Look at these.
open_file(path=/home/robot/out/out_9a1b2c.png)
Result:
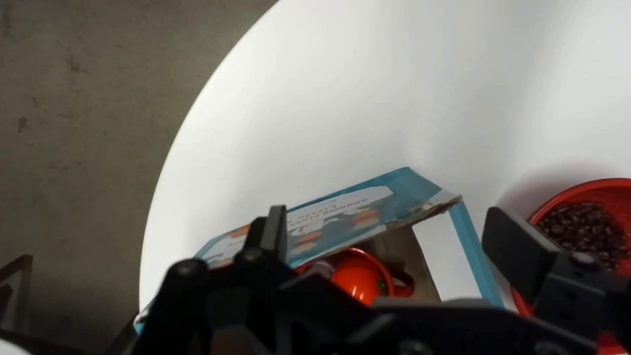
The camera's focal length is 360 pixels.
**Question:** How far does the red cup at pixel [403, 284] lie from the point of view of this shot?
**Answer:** 34.5 cm, roughly.

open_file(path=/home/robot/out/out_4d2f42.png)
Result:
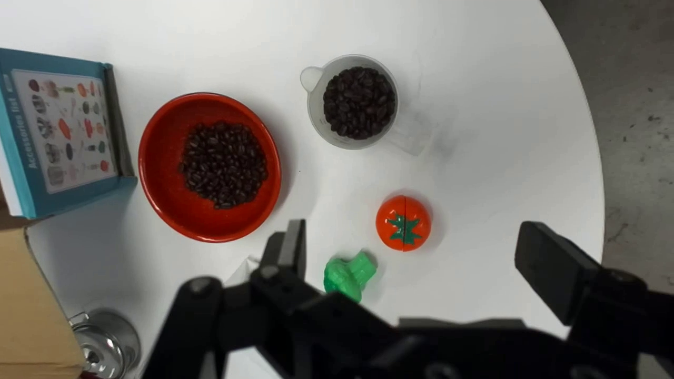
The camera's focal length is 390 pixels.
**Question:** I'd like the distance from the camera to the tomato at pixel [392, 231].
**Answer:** Estimated at 40.3 cm.

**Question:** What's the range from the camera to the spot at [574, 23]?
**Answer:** Somewhere near 107.5 cm.

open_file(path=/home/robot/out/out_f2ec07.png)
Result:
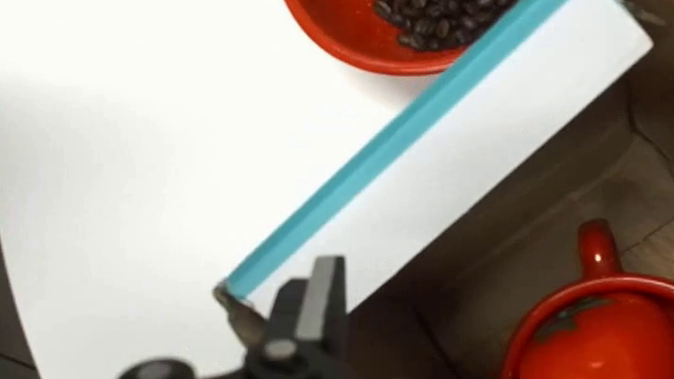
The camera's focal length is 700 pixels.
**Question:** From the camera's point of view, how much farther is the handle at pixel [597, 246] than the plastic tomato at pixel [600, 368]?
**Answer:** Roughly 3.4 cm farther from the camera.

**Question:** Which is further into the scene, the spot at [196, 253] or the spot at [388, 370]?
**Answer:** The spot at [196, 253], it's more distant.

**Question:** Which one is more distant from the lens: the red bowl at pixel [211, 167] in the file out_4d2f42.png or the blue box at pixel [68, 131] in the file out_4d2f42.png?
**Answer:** The red bowl is the farther one.

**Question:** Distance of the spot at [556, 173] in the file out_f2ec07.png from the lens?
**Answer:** 29.7 cm or so.

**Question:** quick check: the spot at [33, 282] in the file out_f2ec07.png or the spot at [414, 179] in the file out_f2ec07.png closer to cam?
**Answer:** Looks like the spot at [414, 179] in the file out_f2ec07.png.

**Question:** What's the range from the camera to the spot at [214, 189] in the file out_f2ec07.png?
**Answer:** Close to 41.9 cm.

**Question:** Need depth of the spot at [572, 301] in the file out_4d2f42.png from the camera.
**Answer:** Roughly 12.7 cm from the viewpoint.

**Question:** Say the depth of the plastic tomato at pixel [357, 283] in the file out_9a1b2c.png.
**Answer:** It's roughly 29.7 cm from the lens.

